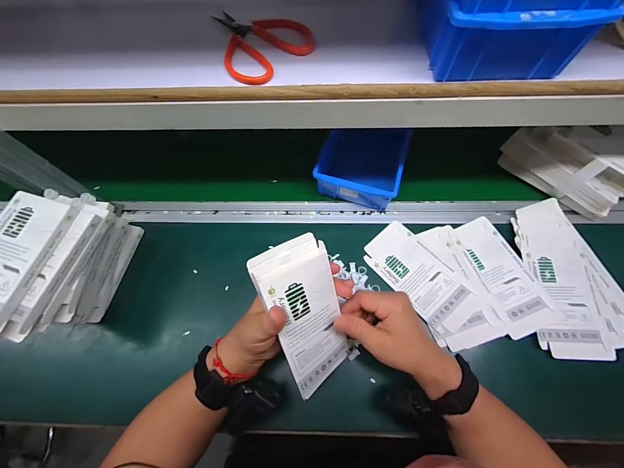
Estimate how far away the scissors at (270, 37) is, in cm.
31.0
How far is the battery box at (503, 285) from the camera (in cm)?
42.5
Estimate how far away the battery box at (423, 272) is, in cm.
43.2
